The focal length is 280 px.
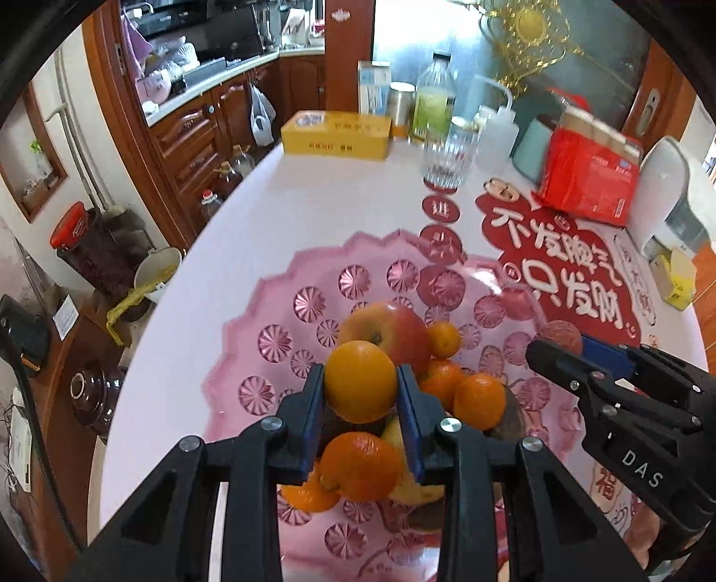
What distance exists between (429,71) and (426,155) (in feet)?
0.571

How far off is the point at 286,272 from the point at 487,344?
18.3 cm

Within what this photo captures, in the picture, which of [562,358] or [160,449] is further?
[160,449]

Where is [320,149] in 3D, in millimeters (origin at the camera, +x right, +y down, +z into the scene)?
(-61, -261, 411)

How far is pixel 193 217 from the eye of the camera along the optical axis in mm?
1085

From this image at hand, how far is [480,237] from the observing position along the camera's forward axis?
333 millimetres

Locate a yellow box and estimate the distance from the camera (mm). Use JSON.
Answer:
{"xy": [336, 134], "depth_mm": 388}

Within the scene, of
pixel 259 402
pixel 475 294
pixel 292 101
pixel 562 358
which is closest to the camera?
pixel 562 358

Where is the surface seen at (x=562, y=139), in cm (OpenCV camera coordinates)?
(33.7, -26.8, 29.3)

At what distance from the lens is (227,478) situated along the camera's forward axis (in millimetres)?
65

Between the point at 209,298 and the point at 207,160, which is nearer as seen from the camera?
the point at 209,298

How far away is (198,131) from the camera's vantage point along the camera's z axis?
0.951m

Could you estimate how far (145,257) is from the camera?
101.3 cm

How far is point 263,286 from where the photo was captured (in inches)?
7.90

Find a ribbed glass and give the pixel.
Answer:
[447, 156]

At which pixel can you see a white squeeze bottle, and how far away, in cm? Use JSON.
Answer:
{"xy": [497, 134], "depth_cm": 36.9}

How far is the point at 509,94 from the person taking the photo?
307 millimetres

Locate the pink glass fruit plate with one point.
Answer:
(286,291)

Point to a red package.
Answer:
[590, 178]

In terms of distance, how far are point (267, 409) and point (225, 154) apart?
151.5cm

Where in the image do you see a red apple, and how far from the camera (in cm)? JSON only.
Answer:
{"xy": [398, 329], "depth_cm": 18.9}

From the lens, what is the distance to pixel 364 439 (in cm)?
13.4

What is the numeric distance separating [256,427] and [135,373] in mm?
256
